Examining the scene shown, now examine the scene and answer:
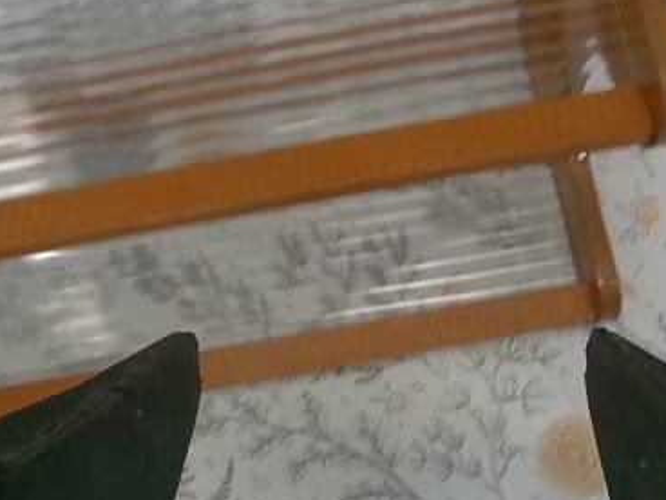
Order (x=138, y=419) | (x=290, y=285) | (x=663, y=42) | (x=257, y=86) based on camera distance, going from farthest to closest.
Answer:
(x=257, y=86), (x=290, y=285), (x=663, y=42), (x=138, y=419)

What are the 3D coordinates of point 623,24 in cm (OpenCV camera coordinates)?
(10.2, -7.9, 24.0)

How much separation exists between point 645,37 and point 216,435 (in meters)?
0.285

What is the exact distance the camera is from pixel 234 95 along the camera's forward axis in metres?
0.432

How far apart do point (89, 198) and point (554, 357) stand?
244 mm

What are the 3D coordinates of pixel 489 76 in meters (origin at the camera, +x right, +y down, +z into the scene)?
(0.090, -0.099, 0.403)

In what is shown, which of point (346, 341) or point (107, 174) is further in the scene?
point (107, 174)

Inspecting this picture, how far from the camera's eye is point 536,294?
361mm

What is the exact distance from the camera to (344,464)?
1.219ft

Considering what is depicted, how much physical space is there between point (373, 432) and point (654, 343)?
157mm

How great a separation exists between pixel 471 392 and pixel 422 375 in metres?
0.027

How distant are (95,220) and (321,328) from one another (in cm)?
16.3

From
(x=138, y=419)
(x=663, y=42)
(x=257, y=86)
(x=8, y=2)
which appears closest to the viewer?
(x=138, y=419)

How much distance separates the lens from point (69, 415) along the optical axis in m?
0.101

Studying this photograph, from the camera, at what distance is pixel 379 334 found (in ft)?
1.211

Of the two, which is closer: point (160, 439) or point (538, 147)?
point (160, 439)

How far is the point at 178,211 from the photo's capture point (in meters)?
0.249

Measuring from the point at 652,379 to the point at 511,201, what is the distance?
0.958 ft

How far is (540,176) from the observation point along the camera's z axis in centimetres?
39.5

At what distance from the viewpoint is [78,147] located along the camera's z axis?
43.9 centimetres

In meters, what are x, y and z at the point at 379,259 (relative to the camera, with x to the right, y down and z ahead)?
(0.026, 0.006, 0.396)

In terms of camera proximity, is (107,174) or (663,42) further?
(107,174)

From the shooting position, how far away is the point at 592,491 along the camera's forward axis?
0.350 metres
